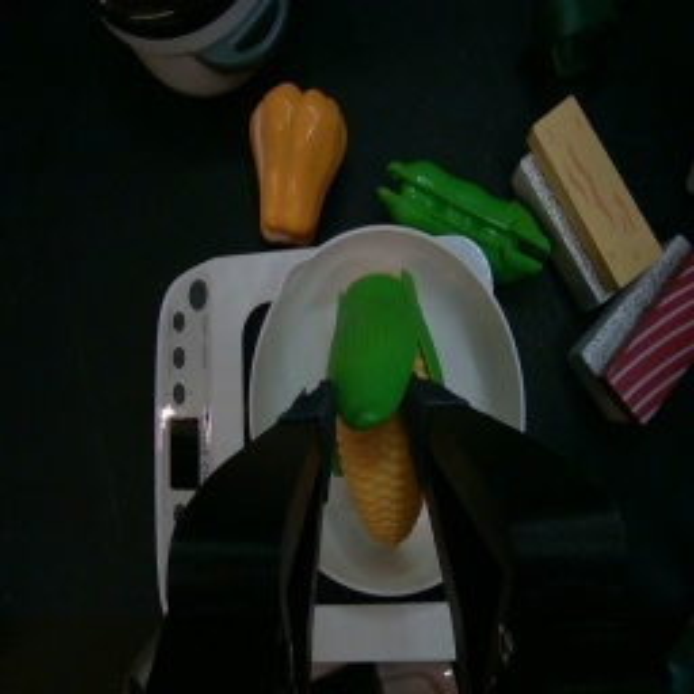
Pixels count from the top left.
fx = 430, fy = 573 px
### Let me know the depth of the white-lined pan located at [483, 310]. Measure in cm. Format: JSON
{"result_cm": 19.4}

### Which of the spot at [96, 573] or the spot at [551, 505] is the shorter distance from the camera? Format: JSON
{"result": "spot at [551, 505]"}

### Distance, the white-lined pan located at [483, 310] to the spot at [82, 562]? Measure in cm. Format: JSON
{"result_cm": 26.0}

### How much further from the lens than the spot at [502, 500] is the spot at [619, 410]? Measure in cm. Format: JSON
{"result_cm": 14.2}

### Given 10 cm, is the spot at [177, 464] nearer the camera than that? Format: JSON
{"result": false}

